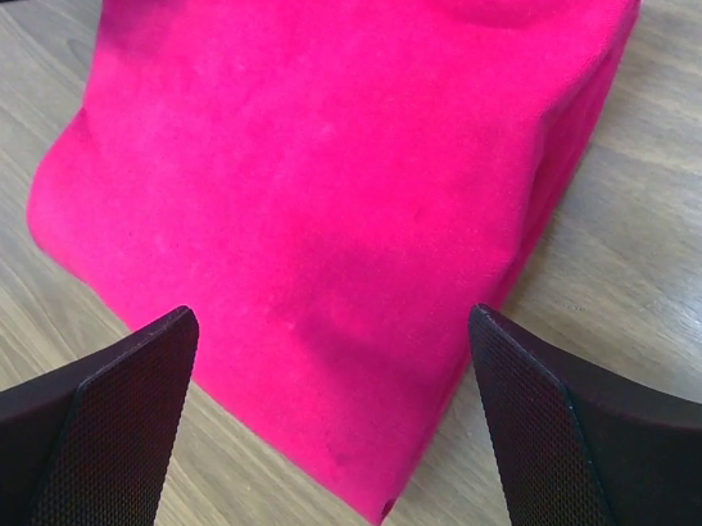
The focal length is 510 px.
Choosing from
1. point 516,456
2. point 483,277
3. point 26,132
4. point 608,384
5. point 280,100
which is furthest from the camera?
point 26,132

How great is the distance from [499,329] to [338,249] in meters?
0.085

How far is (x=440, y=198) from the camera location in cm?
17.6

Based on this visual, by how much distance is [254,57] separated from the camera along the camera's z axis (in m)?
0.215

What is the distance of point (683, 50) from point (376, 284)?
0.415 feet

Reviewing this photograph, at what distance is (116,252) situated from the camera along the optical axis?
9.58 inches

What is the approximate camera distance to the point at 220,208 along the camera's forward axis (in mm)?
223

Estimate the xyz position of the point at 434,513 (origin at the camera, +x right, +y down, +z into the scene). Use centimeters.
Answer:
(3.4, 10.3, 20.8)

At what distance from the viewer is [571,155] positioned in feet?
0.555

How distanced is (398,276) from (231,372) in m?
0.084

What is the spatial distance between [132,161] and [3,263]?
0.600 ft

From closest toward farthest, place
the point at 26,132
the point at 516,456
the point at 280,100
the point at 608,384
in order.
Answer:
the point at 608,384, the point at 516,456, the point at 280,100, the point at 26,132

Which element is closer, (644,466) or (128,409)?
(644,466)

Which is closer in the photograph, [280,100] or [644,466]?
[644,466]

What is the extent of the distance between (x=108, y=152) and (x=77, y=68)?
0.296ft

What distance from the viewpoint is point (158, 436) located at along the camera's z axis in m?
0.121

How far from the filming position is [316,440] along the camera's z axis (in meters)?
0.197

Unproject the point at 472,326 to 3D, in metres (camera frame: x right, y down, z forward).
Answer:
(0.036, 0.019, 0.149)

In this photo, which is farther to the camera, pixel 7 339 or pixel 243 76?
pixel 7 339

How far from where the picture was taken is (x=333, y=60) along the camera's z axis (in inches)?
7.75

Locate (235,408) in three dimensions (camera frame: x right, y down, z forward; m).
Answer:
(-0.049, 0.062, 0.215)

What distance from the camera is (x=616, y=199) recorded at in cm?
17.0

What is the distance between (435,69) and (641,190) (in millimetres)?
81
